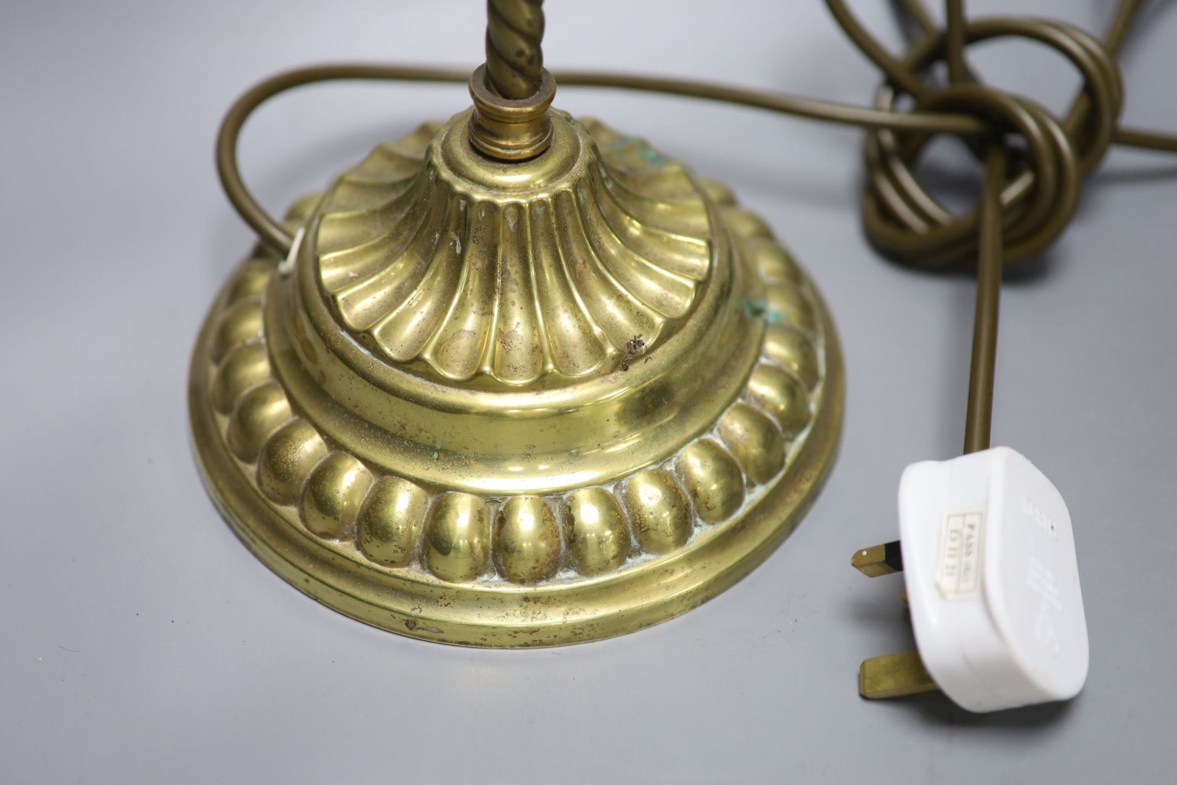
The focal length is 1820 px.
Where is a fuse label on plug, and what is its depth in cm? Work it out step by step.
Pixel: (960, 554)
Opposite edges: (954, 599), (965, 510)
Span in the image = √((965 - 954)² + (599 - 510)²) = 90 px
True span ≈ 1.7 cm
Depth = focal length · true span / span in the image = 1820 · 1.7 / 90 = 34.4 cm
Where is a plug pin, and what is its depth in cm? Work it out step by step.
Pixel: (893, 675)
Opposite edges: (858, 678), (930, 675)
Span in the image = √((930 - 858)² + (678 - 675)²) = 72 px
True span ≈ 1.4 cm
Depth = focal length · true span / span in the image = 1820 · 1.4 / 72 = 35.4 cm
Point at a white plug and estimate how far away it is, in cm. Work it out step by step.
Pixel: (983, 586)
Opposite edges: (971, 454), (994, 708)
Span in the image = √((994 - 971)² + (708 - 454)²) = 255 px
True span ≈ 4.8 cm
Depth = focal length · true span / span in the image = 1820 · 4.8 / 255 = 34.3 cm
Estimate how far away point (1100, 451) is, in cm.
41.2
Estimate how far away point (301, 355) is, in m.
0.39
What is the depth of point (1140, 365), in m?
0.43
